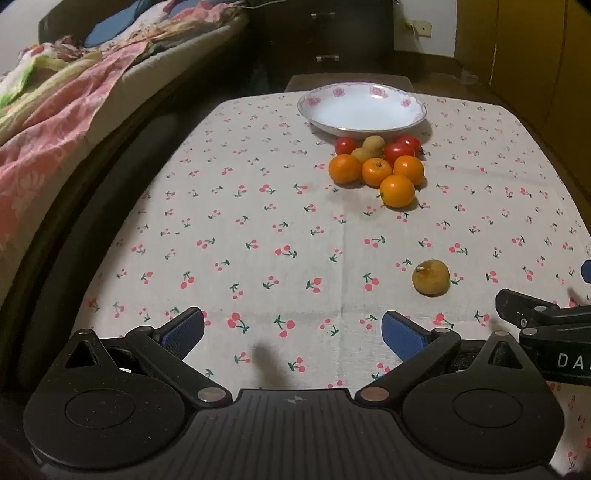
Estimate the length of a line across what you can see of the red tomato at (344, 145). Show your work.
Actual size ≈ 2.8 cm
Opposite edges: (334, 146), (358, 145)
Size in the image = √((358 − 334)² + (146 − 145)²) = 24 px
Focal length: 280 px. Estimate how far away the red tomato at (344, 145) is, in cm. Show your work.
Depth = focal length × actual size / size in the image = 280 × 2.8 / 24 = 32.7 cm
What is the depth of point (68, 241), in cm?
22.2
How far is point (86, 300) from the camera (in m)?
0.229
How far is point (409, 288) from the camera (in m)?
0.210
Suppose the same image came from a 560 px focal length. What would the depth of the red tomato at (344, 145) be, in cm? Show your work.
Depth = focal length × actual size / size in the image = 560 × 2.8 / 24 = 65.3 cm
